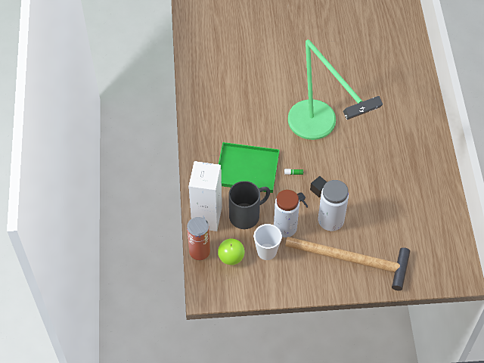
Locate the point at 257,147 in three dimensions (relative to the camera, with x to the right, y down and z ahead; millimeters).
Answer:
(42, -93, 2667)

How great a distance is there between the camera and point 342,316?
11.193 ft

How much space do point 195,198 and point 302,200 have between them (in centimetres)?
32.0

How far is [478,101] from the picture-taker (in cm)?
391.3

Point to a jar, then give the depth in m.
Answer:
(286, 212), 2.426 m

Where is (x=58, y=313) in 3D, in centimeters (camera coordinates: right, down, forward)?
(-46.2, 33.2, 248.9)

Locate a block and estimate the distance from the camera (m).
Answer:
(318, 186), 2.579 m

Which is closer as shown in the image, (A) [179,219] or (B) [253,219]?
(B) [253,219]

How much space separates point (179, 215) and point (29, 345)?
709 millimetres

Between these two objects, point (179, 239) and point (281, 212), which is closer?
point (281, 212)

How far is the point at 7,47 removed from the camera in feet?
13.308

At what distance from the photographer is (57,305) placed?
2.472 m

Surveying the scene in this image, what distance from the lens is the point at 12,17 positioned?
4.145m

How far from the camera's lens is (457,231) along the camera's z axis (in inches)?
100.25

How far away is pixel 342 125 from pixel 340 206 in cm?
35.9

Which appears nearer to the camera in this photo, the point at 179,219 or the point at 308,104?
the point at 308,104

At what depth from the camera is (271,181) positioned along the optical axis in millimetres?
2623

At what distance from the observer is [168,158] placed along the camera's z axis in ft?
12.346

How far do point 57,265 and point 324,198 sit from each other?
0.697m
